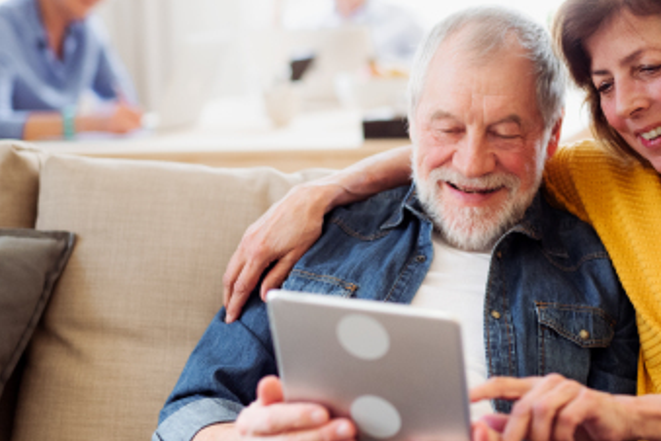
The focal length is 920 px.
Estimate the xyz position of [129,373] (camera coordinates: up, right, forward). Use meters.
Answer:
(-0.25, -0.32, 1.53)

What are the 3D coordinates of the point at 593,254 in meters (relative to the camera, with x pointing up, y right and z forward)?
(-0.05, 0.40, 1.38)

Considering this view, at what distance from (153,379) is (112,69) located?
251cm

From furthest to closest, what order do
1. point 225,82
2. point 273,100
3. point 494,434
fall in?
1. point 225,82
2. point 273,100
3. point 494,434

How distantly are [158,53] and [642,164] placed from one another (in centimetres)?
442

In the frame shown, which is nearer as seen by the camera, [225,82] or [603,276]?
[603,276]

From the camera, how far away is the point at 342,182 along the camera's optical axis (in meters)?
1.51

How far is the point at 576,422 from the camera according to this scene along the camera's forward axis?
1.01 meters

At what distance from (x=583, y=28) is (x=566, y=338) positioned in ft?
1.51

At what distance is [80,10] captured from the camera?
337cm

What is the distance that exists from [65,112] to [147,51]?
8.86 ft

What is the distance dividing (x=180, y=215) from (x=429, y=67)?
19.9 inches

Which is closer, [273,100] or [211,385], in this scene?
[211,385]

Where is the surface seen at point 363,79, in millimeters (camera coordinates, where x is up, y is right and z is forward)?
(434, 102, 2795)

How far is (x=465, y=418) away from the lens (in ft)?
3.05

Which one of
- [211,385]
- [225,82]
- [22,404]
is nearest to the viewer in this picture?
[211,385]

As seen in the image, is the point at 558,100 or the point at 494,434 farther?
the point at 558,100

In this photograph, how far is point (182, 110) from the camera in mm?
2793

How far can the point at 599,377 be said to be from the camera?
1.32 m

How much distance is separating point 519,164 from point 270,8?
413cm

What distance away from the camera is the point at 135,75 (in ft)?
18.3

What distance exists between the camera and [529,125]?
1373 mm

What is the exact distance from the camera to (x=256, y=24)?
17.4 ft
